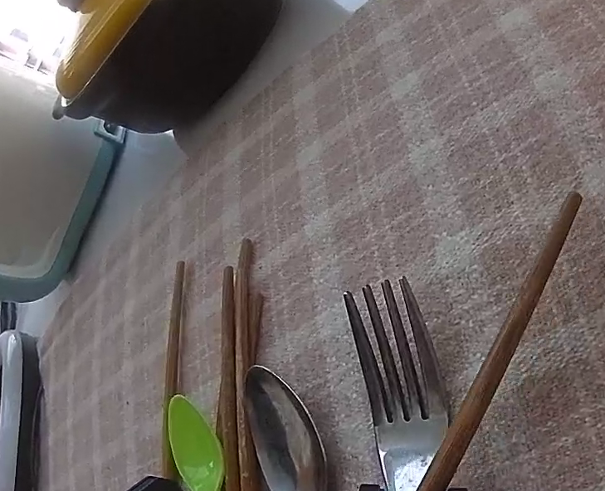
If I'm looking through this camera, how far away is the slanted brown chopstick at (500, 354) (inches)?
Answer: ~4.4 in
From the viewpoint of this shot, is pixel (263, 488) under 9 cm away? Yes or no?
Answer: No
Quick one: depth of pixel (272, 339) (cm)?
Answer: ~18.4 cm
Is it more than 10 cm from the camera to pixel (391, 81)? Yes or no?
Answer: Yes
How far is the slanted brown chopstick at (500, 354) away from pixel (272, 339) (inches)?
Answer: ~3.7 in
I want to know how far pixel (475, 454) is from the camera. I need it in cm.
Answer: ~11.4 cm
